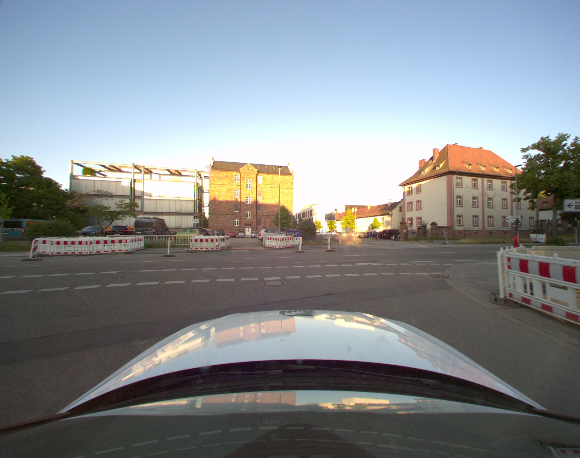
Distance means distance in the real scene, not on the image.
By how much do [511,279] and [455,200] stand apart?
40.1 meters

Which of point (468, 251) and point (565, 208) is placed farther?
point (468, 251)

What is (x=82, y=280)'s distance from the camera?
614cm

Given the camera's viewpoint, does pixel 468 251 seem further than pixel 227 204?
No

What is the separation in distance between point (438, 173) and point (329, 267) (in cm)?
4074

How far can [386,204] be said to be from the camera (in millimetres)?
57313

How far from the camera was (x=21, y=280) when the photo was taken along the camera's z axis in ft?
20.7

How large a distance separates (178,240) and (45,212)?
121ft

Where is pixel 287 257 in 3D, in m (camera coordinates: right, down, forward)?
(-0.37, 1.69, 12.65)

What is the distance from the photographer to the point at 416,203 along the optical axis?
4415 cm

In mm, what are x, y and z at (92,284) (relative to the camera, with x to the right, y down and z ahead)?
(-5432, 1503, 5848)

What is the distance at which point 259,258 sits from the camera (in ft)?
38.5

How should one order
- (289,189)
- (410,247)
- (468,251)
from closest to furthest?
(468,251) < (410,247) < (289,189)

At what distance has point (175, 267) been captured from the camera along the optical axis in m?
8.39

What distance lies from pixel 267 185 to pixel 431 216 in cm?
3915

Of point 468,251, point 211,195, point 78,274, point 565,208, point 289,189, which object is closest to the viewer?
point 78,274

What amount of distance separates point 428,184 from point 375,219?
12.1 metres

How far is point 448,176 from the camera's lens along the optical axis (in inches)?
1478

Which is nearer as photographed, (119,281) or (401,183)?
(119,281)

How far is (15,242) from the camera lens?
1908 cm

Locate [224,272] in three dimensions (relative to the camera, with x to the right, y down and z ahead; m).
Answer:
(-2.35, 1.49, 7.38)

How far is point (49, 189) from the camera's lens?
41.6m

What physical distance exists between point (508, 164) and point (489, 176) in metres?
10.8
